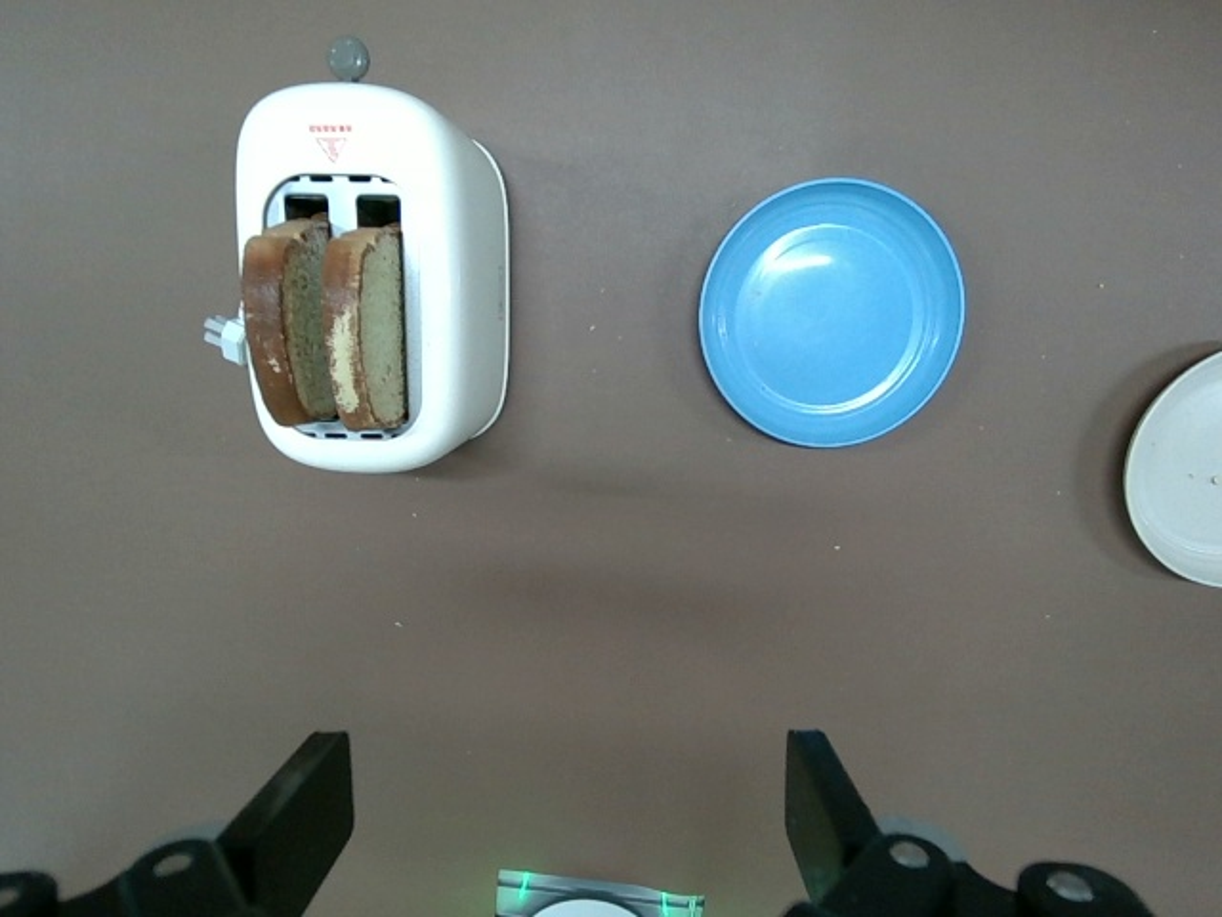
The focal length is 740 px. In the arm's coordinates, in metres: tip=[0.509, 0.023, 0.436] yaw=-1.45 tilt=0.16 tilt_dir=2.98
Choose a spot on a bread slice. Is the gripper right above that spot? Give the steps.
Bread slice: at (363, 266)
Spot straight below the gripper: (628, 412)
Offset right in the picture ≈ -0.123 m
Offset up in the picture ≈ 0.112 m
Picture right, in the arm's axes = (cos(yaw), sin(yaw)) = (cos(-1.45), sin(-1.45)) = (0.121, -0.993)
Picture up, in the arm's axes = (-sin(yaw), cos(yaw)) = (0.993, 0.121)
Move = offset right · picture right + offset up · picture up = -0.123 · (0.121, -0.993) + 0.112 · (0.993, 0.121) = (0.096, 0.136) m
Goal = tip + move = (0.509, 0.023) + (0.096, 0.136) = (0.605, 0.159) m
Length of the move = √(0.096² + 0.136²) = 0.166 m
Lined up (within 0.02 m)? 0.166 ≥ 0.02, so no
